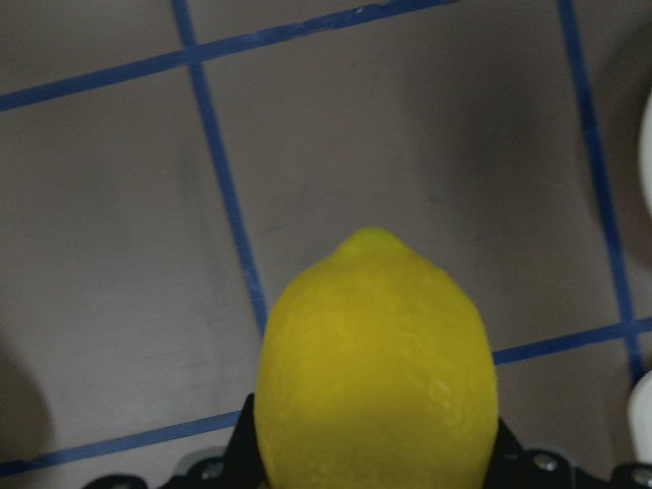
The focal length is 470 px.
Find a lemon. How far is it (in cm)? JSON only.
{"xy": [377, 396], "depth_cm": 9.9}
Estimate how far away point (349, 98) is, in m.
0.30
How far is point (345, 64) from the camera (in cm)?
30.0
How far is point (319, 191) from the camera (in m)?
0.31
